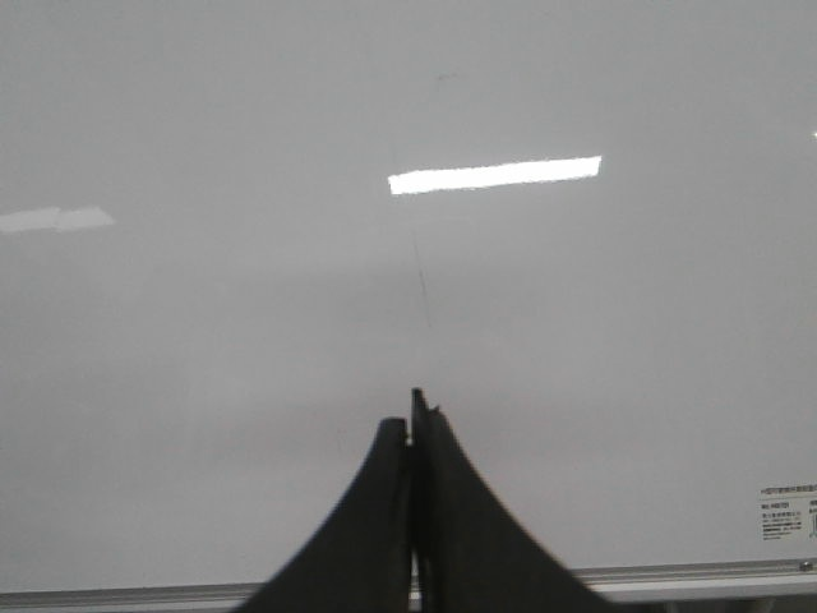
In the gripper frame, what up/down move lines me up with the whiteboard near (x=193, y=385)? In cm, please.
Shift 8.4 cm down.
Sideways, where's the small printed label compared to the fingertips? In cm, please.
18.0 cm right, approximately.
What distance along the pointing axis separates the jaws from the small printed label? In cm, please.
15.3 cm forward.
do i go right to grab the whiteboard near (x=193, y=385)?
nope
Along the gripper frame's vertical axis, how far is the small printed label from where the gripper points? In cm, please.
Shift 13.7 cm down to line up.
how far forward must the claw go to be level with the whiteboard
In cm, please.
Approximately 18.2 cm.
